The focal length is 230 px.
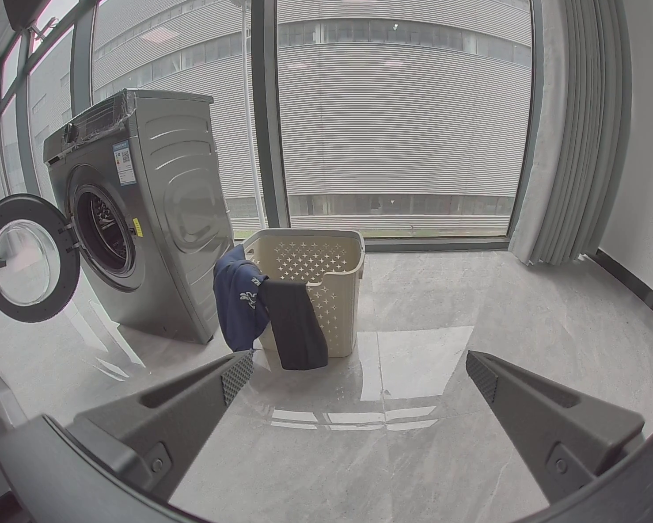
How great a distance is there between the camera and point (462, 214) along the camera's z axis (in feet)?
4.021

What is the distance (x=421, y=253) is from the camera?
4.172 feet

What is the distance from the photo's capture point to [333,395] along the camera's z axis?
62.1 centimetres

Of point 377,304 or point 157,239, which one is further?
point 377,304

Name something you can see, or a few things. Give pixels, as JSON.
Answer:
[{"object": "basket", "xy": [317, 270]}]

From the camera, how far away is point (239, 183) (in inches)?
47.96

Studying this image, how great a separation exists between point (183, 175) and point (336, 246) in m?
0.547

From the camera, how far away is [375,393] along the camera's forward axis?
61.2 cm

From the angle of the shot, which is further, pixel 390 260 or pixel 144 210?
pixel 390 260

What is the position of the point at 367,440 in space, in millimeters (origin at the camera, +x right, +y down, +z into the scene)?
(92, 460, 500)

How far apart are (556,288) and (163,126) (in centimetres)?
175.6

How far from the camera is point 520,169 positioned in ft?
3.354

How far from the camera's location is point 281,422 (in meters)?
0.559

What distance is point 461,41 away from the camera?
710mm

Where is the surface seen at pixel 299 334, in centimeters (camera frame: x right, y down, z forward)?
(-7.2, 19.0, 59.5)

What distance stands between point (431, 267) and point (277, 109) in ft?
3.762

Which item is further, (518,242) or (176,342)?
(518,242)

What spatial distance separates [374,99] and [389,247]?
81.3cm
